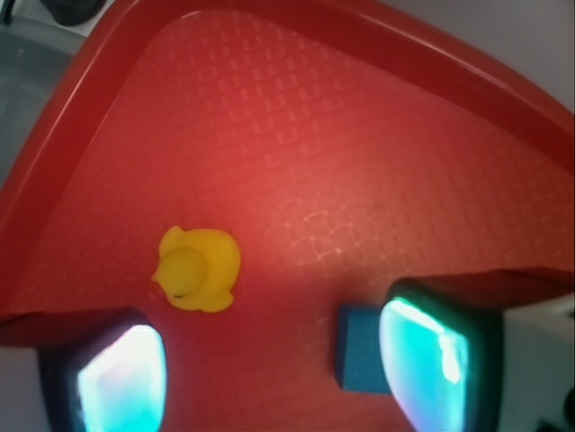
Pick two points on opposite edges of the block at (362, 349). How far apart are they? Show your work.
True span ~ 3.1 cm
Endpoints: (362, 305), (362, 391)
Span in pixels = 391 - 305 = 86 px
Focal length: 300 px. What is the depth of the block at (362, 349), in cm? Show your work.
Distance from the camera = focal length * true span / span in pixels = 300 * 3.1 / 86 = 10.8 cm
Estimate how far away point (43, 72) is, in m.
0.141
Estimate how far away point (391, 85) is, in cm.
13.2
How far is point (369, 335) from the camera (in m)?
0.107
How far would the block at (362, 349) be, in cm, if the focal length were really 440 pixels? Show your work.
Distance from the camera = focal length * true span / span in pixels = 440 * 3.1 / 86 = 15.9 cm
